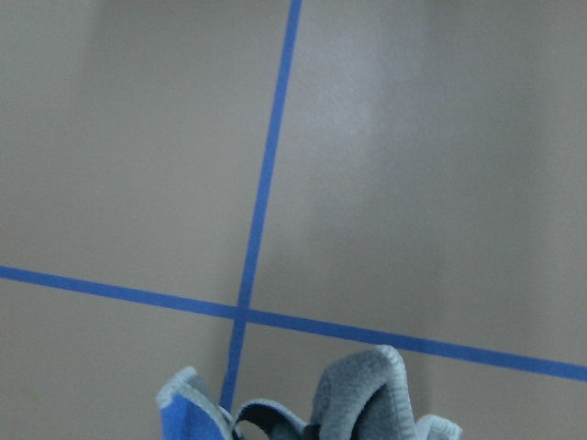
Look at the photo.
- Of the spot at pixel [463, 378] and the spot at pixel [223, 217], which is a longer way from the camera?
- The spot at pixel [223, 217].
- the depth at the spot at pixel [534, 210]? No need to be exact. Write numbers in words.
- Thirteen inches.
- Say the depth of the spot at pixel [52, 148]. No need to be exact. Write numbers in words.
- Fifteen inches.
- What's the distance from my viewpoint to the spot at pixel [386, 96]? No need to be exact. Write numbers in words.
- Fourteen inches.
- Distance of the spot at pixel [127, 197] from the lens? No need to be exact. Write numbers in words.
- Fourteen inches.
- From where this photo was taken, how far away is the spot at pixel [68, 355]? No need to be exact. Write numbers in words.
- Fourteen inches.
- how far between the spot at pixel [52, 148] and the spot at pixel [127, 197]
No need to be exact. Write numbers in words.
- Four inches.
